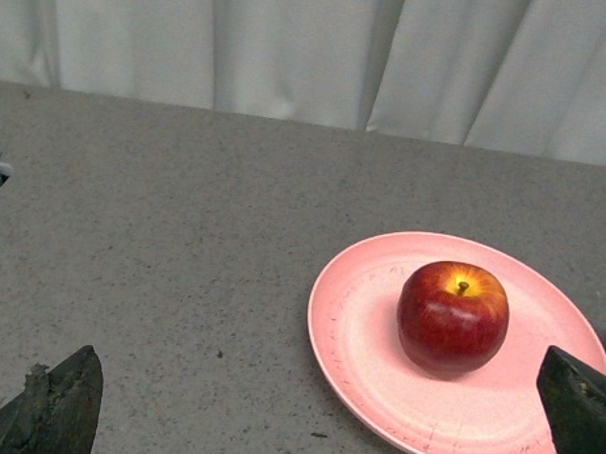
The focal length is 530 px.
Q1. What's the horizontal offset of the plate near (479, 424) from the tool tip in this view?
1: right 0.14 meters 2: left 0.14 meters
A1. 1

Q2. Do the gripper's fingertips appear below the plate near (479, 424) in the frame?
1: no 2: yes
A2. 1

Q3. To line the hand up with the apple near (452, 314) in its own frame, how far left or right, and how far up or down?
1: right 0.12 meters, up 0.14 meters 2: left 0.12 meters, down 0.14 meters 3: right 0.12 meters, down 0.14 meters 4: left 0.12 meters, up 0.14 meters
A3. 3

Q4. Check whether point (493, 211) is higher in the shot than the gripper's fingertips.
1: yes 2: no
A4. 1

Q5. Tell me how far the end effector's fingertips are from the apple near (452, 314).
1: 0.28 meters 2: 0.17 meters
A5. 1

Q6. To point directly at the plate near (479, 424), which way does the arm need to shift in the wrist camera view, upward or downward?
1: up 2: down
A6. 2

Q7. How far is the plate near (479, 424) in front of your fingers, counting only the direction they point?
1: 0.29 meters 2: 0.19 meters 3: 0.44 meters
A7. 2

